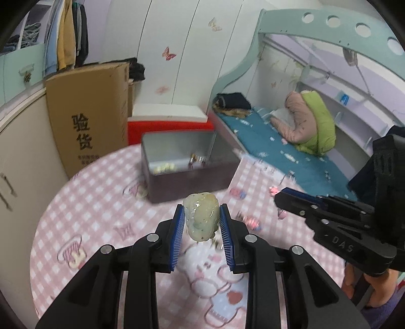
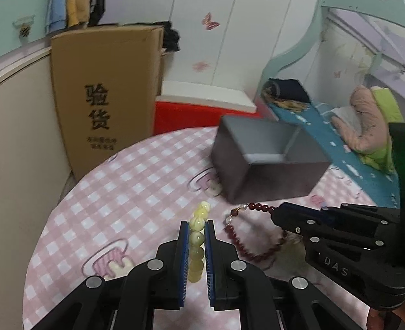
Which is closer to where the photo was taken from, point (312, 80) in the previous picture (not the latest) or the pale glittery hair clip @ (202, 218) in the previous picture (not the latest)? the pale glittery hair clip @ (202, 218) in the previous picture (not the latest)
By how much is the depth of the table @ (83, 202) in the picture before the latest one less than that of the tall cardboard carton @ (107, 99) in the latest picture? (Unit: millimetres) 545 mm
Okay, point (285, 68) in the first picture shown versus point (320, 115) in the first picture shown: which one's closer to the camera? point (320, 115) in the first picture shown
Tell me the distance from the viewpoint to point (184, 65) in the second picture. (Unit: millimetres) approximately 1369 mm
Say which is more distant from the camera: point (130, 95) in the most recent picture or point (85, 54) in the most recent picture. point (130, 95) in the most recent picture
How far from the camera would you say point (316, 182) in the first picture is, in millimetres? approximately 937 mm
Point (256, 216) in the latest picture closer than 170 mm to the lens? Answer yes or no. no
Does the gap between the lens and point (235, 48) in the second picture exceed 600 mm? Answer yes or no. yes
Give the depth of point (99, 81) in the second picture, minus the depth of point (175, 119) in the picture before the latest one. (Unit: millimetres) -567 mm
